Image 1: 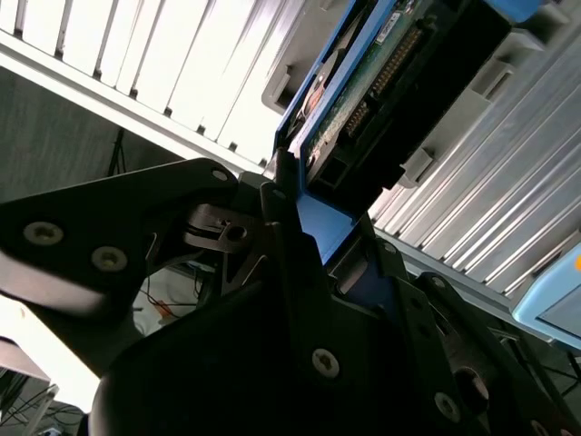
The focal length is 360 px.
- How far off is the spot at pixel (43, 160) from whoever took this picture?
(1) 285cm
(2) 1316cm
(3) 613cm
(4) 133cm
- (4)
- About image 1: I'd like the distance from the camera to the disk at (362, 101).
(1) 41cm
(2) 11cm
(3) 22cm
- (2)
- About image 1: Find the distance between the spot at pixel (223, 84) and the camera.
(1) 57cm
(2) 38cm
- (2)
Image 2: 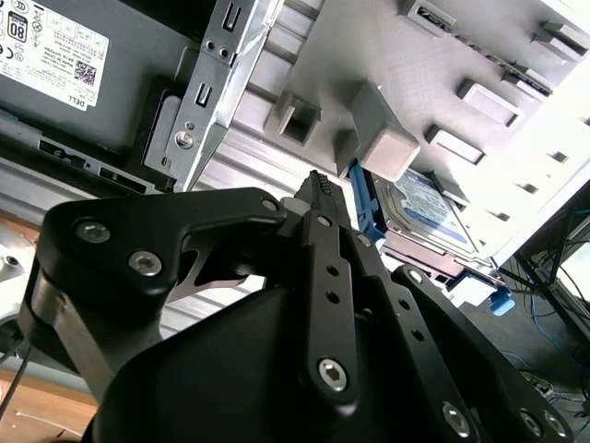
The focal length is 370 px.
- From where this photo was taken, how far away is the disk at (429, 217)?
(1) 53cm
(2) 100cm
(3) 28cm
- (3)
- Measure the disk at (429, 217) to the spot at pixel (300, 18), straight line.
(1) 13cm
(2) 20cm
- (2)
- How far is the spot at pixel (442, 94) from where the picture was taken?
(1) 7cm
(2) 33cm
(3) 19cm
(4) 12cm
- (2)
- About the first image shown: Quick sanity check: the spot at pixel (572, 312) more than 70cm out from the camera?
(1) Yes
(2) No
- (2)
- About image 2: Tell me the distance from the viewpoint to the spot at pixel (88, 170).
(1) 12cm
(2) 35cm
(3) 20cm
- (3)
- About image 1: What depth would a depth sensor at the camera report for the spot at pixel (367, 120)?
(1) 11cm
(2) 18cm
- (1)
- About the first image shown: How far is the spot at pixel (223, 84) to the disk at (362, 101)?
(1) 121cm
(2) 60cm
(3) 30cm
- (3)
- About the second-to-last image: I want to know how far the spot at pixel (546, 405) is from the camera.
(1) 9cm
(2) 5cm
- (1)
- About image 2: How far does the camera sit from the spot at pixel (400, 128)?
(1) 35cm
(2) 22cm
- (2)
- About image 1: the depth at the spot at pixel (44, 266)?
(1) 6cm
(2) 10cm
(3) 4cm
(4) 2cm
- (1)
